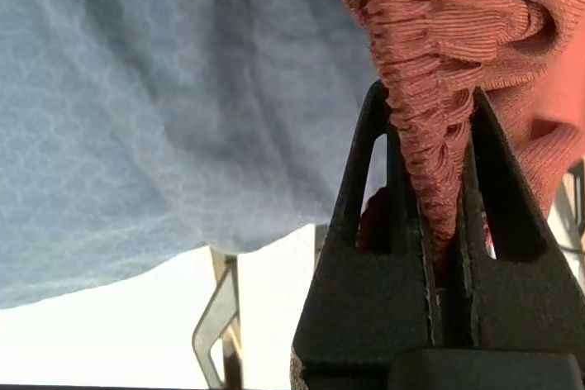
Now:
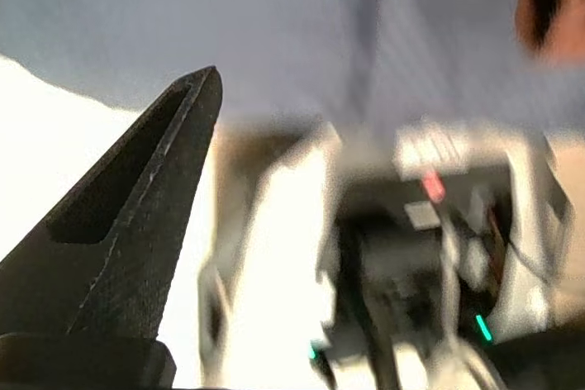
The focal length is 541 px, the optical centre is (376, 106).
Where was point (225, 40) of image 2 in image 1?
[16, 266]
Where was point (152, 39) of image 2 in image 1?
out of view
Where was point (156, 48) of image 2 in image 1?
out of view
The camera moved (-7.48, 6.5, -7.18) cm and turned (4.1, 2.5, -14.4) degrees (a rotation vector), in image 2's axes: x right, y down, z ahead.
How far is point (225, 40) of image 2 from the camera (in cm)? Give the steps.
In image 1: (16, 266)
Lens distortion: small
Without the rotation = (16, 266) rotated by (-4.1, -2.5, 14.4) degrees = (-61, 211)
Shift in x = -61 - 225 = -286 px
Pixels from centre = -61 - 376 = -437 px
Depth = (focal length · move right - pixels from centre · move ahead) / shift = (541 · (-7.48) - (-437) · (-7.18)) / (-286) = (-4046.68 - 3137.66) / (-286) = -7184.34 / (-286) = 25.1 cm
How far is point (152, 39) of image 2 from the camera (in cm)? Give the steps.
In image 1: out of view, so can't triangulate
Estimated depth ≈ 24.3 cm
